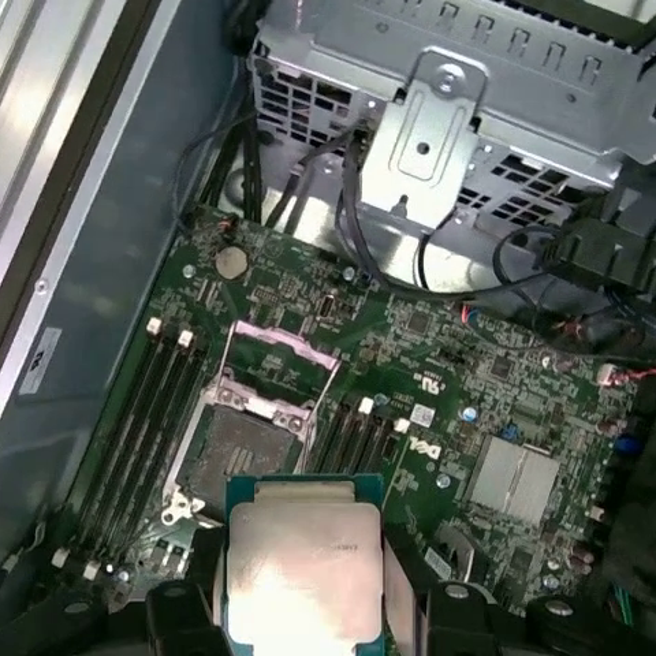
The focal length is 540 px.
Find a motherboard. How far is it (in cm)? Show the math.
Pixel: (274, 362)
Endpoints: (116, 374), (591, 558)
Apparent span = √((591 - 116)² + (558 - 374)²) = 509 px
True span ≈ 30.7 cm
Distance = focal length · true span / apparent span = 540 · 30.7 / 509 = 32.6 cm
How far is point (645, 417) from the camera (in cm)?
32.2
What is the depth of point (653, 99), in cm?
23.7
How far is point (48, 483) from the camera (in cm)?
30.3
